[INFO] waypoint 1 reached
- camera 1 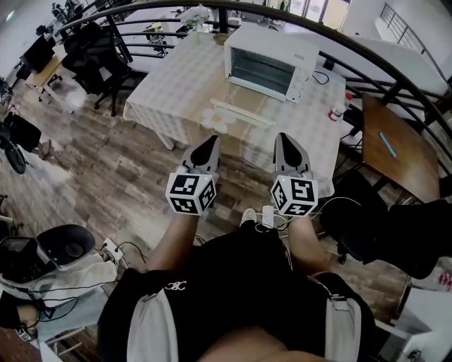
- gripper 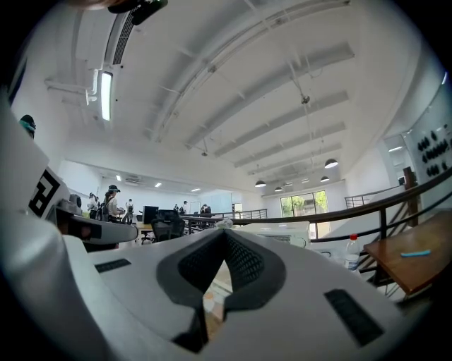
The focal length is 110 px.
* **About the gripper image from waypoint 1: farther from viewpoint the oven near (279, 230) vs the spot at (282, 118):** spot at (282, 118)
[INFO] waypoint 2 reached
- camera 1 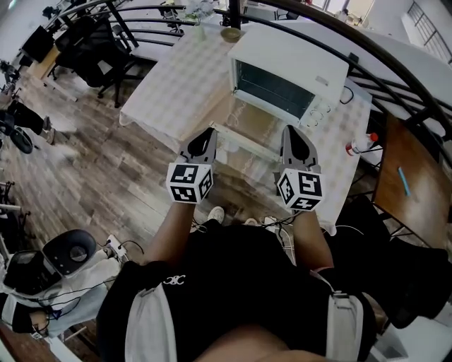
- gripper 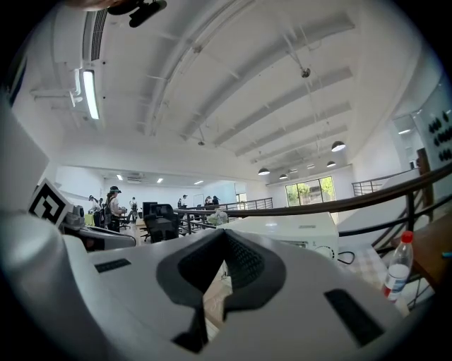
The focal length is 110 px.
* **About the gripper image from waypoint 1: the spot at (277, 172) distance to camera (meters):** 5.99
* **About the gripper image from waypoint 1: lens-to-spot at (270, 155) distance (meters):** 4.66
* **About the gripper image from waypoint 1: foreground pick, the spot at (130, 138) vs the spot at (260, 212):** spot at (130, 138)
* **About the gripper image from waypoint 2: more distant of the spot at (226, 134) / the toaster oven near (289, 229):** spot at (226, 134)
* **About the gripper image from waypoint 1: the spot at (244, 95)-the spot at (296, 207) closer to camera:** spot at (244, 95)
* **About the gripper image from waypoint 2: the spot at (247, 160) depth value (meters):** 6.09
